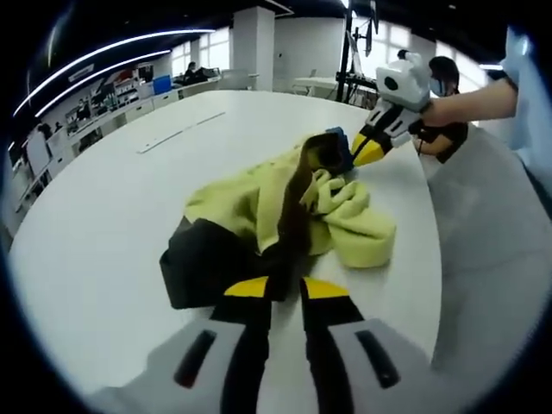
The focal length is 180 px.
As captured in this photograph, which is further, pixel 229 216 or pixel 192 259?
pixel 229 216

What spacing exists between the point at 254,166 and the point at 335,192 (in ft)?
0.44

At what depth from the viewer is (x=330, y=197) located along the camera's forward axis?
0.551 feet

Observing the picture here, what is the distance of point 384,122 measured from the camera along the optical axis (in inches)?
8.73

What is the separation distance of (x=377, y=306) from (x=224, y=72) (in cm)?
319.8

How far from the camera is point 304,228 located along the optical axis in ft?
0.49

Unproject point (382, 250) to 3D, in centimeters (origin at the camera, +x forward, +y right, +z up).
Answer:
(13.6, 8.4, -4.0)

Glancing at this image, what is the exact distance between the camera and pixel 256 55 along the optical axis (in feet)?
9.68

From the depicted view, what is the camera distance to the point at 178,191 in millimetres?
222

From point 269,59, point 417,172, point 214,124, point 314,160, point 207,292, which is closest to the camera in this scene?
point 207,292

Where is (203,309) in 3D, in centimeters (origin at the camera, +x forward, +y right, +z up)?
(11.8, -6.5, -8.4)

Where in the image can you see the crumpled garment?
[284, 208]

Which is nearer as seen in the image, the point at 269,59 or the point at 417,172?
the point at 417,172

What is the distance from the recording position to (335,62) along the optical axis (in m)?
3.30

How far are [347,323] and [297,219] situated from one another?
87 millimetres

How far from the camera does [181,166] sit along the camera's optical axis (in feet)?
0.89

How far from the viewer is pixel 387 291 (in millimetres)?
131

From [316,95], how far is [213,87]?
160.3 cm
